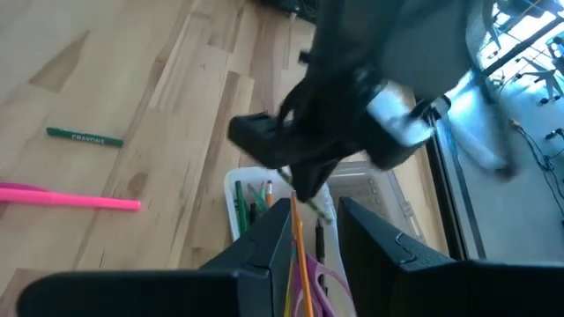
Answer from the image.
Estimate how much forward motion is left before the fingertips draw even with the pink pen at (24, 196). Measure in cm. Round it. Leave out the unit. 14
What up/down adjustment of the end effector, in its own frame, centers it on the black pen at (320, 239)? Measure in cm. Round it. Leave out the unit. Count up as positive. -17
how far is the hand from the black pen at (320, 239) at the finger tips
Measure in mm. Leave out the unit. 274
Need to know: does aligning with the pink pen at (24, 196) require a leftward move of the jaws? Yes
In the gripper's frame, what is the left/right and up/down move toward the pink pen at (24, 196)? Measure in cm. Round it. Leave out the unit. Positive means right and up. (-26, -7)
